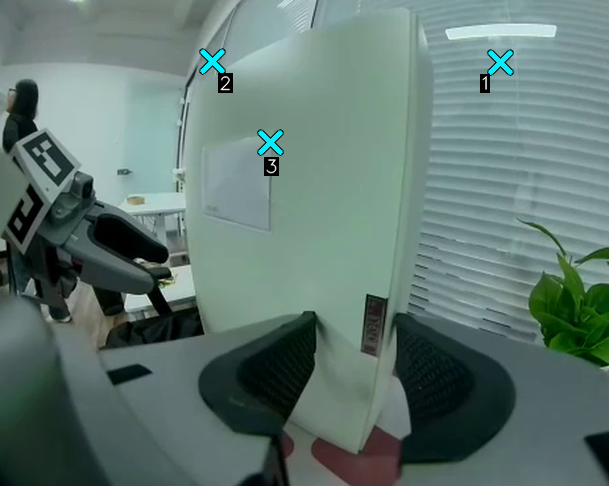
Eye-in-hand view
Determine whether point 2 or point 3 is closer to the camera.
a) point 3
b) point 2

a

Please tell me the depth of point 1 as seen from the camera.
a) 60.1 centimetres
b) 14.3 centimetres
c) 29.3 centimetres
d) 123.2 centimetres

b

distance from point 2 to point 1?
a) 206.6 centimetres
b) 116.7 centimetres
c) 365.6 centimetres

a

